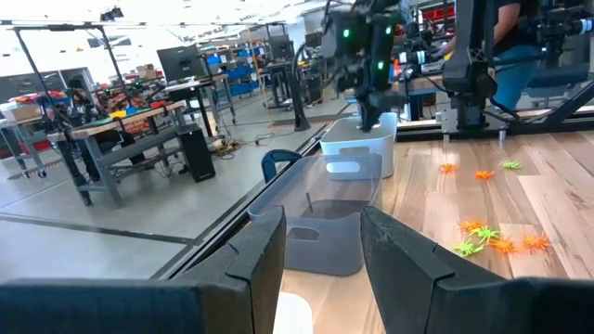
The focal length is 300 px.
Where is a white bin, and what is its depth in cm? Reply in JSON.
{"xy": [349, 143], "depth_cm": 54.8}
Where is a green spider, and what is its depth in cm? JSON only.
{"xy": [485, 233], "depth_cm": 36.6}
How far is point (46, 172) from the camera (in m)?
4.619
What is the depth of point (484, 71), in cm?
59.2
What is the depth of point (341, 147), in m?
0.557
